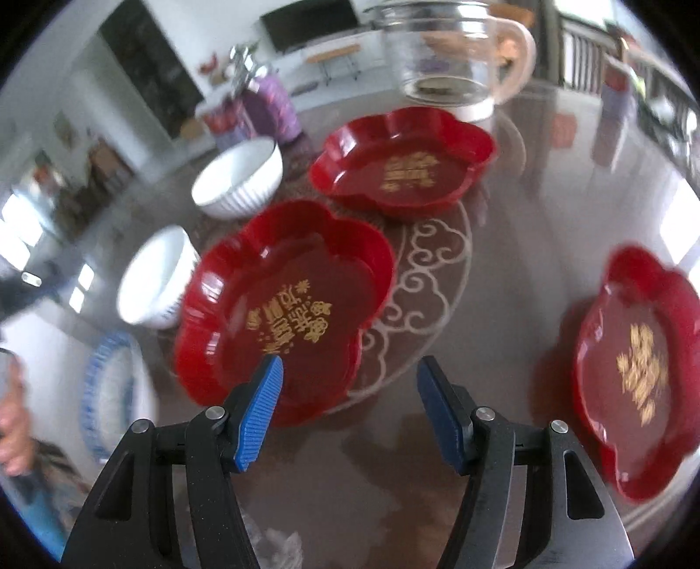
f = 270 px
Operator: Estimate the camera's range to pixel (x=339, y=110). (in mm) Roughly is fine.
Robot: 396 mm
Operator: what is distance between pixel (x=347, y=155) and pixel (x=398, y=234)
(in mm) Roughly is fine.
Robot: 123 mm
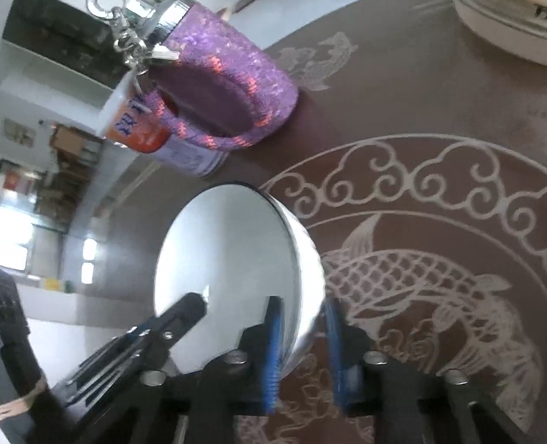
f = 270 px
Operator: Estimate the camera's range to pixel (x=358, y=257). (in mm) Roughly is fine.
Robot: 149 mm
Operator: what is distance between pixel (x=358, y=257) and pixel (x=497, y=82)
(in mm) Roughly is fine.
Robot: 153 mm
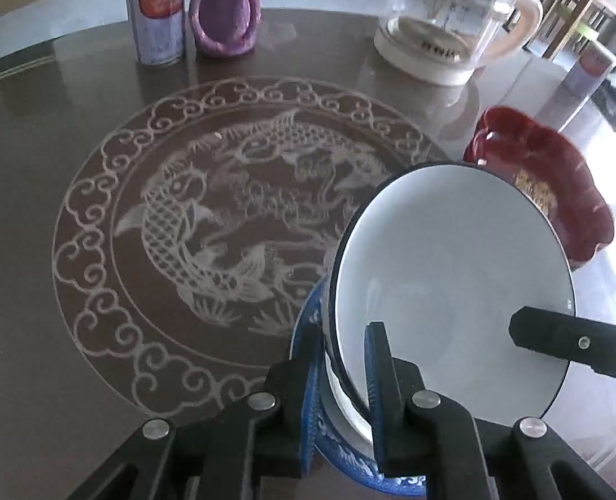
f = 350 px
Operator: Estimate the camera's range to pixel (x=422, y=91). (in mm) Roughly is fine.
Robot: 369 mm
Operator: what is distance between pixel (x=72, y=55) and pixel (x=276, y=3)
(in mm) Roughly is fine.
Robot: 1450 mm
